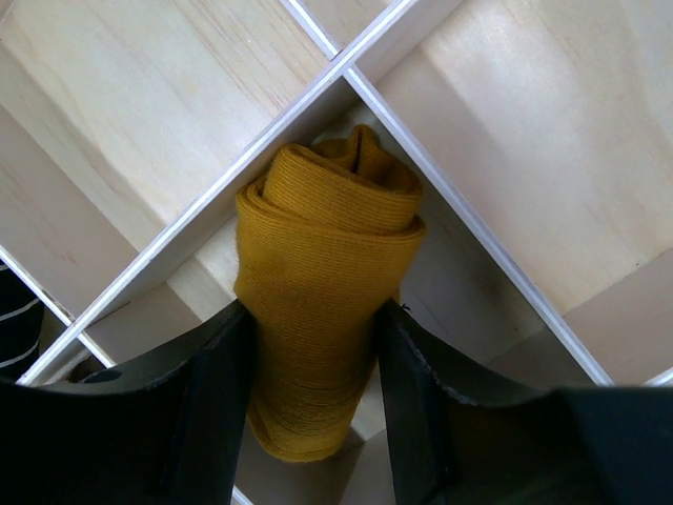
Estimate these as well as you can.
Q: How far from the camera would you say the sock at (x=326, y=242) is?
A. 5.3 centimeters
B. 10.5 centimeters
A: B
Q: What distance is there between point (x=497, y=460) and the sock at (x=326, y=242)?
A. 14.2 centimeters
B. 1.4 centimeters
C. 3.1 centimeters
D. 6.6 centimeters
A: D
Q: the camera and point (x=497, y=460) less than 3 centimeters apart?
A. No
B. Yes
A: A
